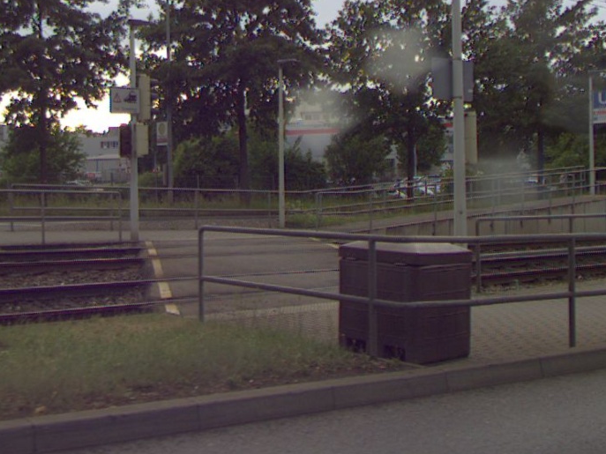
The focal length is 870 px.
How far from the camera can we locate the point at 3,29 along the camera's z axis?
1107 inches

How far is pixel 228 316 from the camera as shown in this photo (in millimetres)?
7528

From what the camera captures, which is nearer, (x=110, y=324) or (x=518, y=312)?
(x=110, y=324)

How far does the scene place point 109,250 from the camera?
14620mm

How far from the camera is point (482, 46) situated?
4268 centimetres

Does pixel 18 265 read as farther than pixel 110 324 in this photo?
Yes

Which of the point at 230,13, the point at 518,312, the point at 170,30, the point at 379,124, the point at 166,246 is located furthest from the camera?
the point at 379,124

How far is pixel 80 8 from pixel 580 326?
24.1m

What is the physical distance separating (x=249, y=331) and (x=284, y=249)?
311 inches

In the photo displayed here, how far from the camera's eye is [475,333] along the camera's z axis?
7.92m

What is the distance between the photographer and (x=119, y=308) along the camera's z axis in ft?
28.8

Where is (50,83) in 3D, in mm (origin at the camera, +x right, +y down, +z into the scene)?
(-8778, -4796, 29151)

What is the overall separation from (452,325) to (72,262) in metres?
7.12

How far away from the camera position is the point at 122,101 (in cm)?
1615

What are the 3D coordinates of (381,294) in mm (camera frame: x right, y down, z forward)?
(560, 479, 6727)

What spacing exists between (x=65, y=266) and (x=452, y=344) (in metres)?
7.01

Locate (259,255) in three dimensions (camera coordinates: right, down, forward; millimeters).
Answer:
(-719, 429, 13791)

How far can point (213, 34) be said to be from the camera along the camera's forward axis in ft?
121

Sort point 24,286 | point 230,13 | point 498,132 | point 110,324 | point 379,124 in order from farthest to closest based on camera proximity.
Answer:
point 498,132 → point 379,124 → point 230,13 → point 24,286 → point 110,324

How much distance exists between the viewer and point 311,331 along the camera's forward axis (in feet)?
25.0

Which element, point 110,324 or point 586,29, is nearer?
point 110,324

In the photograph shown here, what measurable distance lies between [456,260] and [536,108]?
142 feet

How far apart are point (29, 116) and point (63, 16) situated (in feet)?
14.7
